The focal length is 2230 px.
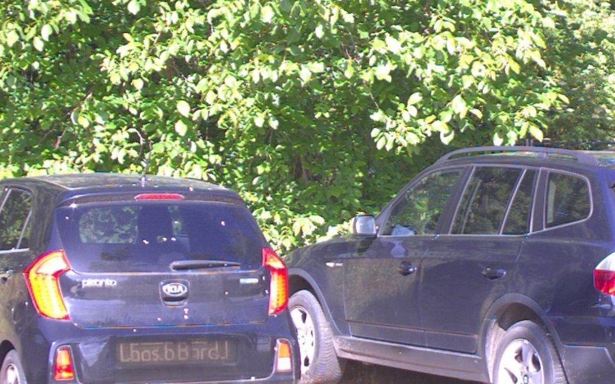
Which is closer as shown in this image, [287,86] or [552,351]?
[552,351]

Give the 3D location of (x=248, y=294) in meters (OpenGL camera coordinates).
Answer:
(-0.33, -0.56, -12.27)

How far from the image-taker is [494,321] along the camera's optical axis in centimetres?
1333

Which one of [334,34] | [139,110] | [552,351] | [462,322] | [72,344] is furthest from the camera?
[139,110]

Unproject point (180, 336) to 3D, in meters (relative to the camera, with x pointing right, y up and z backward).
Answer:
(-0.67, -0.76, -11.78)

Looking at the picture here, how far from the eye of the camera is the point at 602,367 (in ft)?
40.6

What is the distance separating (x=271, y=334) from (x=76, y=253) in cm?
112

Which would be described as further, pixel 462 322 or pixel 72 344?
pixel 462 322

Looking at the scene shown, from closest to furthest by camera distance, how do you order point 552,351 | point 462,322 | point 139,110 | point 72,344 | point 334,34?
point 72,344
point 552,351
point 462,322
point 334,34
point 139,110

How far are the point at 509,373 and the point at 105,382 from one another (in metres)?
2.78

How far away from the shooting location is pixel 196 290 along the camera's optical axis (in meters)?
11.9

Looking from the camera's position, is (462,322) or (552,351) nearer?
(552,351)

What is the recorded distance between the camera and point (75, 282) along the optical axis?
11.8 meters

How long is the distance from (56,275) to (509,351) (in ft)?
9.51

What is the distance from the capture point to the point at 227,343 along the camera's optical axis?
1192 centimetres

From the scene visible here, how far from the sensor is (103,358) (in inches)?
456

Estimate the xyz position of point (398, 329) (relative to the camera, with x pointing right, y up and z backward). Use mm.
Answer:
(603, -901, -14720)

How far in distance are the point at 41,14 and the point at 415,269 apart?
6806mm

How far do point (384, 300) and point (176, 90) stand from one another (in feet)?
23.6

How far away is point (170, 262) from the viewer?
39.4 ft

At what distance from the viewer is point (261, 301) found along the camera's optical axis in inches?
474

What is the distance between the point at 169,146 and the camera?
870 inches

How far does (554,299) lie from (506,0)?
319 inches
